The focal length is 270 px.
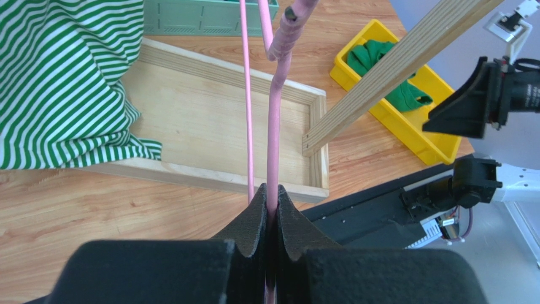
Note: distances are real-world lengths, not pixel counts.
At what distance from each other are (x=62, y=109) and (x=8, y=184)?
143mm

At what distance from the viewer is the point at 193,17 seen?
54.0 cm

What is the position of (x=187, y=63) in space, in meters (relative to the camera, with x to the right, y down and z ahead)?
(-0.162, -0.170, 0.510)

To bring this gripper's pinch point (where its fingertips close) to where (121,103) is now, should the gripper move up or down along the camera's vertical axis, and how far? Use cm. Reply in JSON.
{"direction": "up", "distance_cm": 9.0}

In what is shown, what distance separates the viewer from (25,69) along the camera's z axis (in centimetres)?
29.4

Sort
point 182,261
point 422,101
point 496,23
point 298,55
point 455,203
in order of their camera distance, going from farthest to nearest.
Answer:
point 422,101
point 298,55
point 455,203
point 496,23
point 182,261

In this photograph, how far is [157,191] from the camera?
439mm

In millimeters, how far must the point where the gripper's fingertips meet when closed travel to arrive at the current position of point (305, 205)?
389

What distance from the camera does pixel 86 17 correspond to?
325mm

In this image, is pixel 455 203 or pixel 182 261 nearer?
pixel 182 261

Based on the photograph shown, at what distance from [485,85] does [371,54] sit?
396mm

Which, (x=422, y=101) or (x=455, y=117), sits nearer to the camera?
(x=455, y=117)

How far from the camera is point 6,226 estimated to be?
14.03 inches

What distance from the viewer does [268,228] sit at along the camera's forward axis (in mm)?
88

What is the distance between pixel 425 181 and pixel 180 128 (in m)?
0.575

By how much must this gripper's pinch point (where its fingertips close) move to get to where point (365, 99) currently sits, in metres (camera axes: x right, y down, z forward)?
(0.130, -0.097, 0.236)

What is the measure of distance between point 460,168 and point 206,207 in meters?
0.502

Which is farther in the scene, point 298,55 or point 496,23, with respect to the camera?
point 298,55

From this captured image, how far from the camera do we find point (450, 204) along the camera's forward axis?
579 millimetres

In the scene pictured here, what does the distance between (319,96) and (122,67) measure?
36.5 centimetres

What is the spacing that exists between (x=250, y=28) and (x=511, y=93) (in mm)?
493

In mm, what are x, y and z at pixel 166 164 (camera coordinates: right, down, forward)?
(-161, 14, 409)

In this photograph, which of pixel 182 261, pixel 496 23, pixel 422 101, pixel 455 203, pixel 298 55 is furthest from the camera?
pixel 422 101

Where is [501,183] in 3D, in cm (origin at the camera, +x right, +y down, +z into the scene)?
(42.0, 5.3, 49.8)

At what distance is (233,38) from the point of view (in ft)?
2.032

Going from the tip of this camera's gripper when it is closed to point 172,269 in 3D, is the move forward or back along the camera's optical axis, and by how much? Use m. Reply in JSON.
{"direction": "back", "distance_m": 0.118}

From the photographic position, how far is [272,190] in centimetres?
12.7
